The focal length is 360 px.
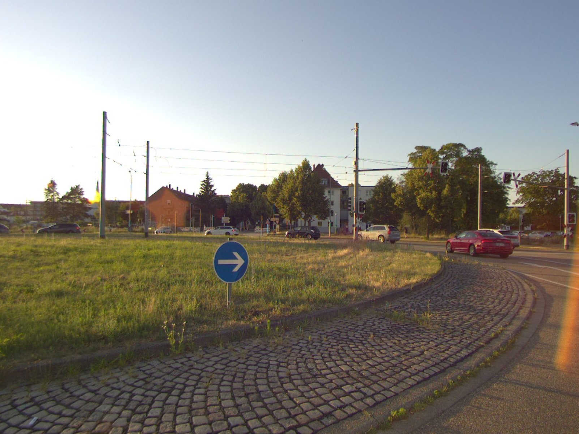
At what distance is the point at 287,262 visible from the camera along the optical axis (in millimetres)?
10119

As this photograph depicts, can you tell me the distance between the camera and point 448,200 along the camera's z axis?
46.2 m

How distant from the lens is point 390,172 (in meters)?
61.6

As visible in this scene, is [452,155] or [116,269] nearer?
[116,269]

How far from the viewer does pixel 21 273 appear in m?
6.82

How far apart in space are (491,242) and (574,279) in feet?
27.1

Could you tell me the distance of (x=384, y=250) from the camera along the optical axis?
1599cm

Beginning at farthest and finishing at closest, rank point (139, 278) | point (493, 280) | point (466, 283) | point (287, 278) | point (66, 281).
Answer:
point (493, 280) > point (466, 283) > point (287, 278) > point (139, 278) > point (66, 281)

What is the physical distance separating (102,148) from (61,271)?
19.0 metres

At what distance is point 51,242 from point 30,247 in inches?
82.3

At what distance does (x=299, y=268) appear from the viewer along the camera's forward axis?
899cm

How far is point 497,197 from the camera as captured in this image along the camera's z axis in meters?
60.4

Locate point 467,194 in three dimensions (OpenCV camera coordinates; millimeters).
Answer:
(28716, -3491, 59374)

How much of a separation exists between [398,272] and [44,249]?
10801 mm

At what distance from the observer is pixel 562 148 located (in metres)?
33.5

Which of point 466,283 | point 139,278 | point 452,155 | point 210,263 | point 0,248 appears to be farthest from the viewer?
point 452,155

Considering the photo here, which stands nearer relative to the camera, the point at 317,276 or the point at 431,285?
the point at 317,276

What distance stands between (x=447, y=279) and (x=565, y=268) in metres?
7.75

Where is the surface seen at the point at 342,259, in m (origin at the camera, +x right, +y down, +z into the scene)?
(1.73, 1.35, 11.72)

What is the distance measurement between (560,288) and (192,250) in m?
10.3

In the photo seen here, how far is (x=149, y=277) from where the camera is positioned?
22.5 feet

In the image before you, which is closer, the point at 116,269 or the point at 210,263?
the point at 210,263

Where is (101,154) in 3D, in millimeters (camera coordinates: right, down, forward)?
(-12919, -4118, 23872)
